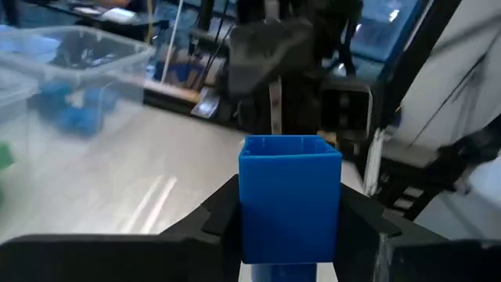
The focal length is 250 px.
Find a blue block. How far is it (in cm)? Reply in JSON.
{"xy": [290, 168], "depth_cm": 7.9}
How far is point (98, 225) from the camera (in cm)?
32.7
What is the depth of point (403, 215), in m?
0.686
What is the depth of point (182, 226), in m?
0.063
